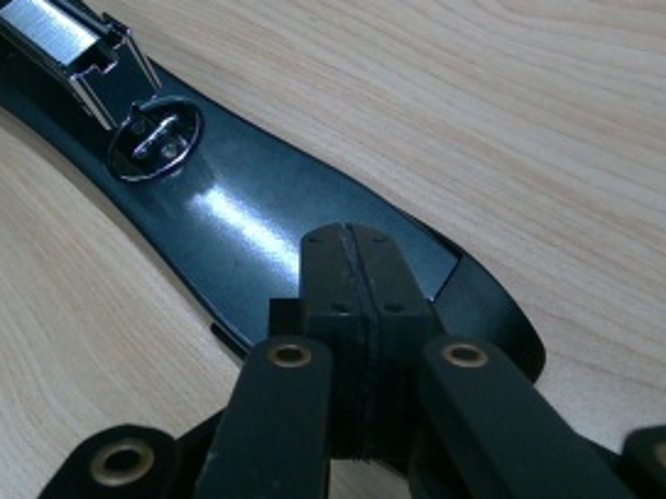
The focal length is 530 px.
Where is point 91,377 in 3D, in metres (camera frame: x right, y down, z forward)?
(-0.060, 0.032, 0.130)

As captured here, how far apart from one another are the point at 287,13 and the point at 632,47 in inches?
4.20

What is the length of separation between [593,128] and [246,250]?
98 mm

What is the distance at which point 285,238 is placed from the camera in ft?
0.384

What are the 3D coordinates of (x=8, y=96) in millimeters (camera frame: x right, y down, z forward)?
(-102, -48, 159)

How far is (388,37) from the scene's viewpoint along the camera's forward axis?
169mm

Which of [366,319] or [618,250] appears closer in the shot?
[366,319]

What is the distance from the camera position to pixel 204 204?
135 mm

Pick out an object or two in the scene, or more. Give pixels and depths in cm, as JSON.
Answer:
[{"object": "shiny staple channel", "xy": [57, 33], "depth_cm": 12.7}, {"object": "round anvil plate", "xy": [160, 140], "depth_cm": 14.1}]

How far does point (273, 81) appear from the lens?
167 millimetres

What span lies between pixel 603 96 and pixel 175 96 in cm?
11.8

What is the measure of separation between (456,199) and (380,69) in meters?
0.051

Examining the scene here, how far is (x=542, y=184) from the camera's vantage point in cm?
13.9

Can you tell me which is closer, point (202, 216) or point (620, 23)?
point (202, 216)

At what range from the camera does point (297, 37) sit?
0.174 meters

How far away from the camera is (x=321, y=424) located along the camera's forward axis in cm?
5.6

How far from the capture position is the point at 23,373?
0.435 ft

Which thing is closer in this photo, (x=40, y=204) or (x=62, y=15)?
(x=62, y=15)
